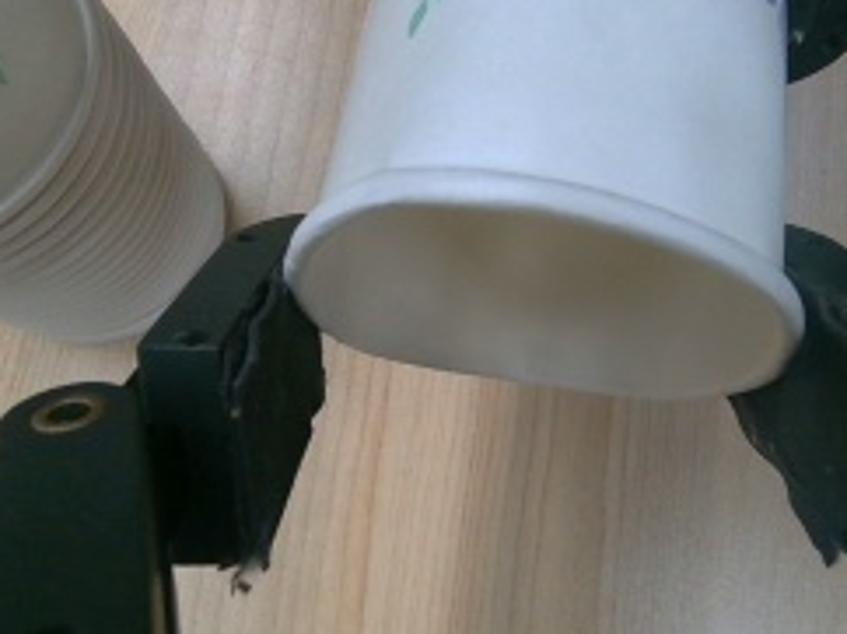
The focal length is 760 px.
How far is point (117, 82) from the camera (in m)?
0.143
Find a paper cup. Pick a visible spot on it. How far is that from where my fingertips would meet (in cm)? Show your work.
Where the fingertips would meet: pixel (543, 297), depth: about 11.2 cm
Paper cup: pixel (554, 190), depth: about 6.4 cm
Ahead = object depth - fingertip depth = 6.4 - 11.2 = -4.8 cm
Right of the fingertips: about -0.3 cm
Down from the fingertips: about -1.0 cm
Total distance = sqrt(ahead^2 + right^2 + down^2) = sqrt((-4.8)^2 + (-0.3)^2 + (-1.0)^2) = 4.9 cm
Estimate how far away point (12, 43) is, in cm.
11.2
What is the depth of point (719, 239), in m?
0.070
